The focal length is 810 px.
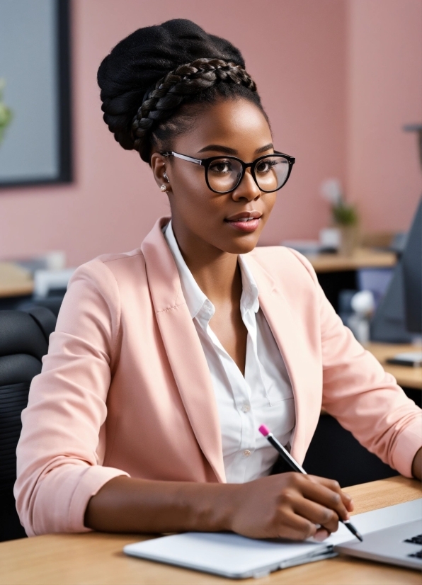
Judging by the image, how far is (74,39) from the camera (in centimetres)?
469

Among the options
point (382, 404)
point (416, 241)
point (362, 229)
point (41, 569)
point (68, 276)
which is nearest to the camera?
point (41, 569)

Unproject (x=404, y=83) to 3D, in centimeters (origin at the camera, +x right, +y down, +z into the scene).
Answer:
(111, -120, 466)

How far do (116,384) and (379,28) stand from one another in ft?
15.3

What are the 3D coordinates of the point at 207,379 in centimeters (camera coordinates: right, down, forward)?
(-1, 13, 118)

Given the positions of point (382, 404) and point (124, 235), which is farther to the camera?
point (124, 235)

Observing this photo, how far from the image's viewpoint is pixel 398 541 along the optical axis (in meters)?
0.89

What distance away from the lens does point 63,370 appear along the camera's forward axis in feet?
3.65

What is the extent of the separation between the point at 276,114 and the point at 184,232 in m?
4.34

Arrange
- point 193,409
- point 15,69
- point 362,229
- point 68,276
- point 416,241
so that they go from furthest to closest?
1. point 362,229
2. point 15,69
3. point 68,276
4. point 416,241
5. point 193,409

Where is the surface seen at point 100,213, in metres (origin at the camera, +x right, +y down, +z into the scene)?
(-0.67, -0.48, 4.90)

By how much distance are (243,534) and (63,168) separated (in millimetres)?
4047

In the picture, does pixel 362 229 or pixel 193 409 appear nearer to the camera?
pixel 193 409

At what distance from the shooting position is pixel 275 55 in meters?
5.46

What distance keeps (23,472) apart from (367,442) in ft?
1.97

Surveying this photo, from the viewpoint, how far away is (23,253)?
4676 mm

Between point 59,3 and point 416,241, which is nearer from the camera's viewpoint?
point 416,241

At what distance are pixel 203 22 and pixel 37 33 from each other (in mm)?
1128

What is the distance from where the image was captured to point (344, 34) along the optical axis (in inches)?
227

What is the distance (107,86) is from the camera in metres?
1.34

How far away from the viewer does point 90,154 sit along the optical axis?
15.8 feet

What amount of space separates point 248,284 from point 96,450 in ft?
1.26

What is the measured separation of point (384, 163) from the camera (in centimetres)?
557
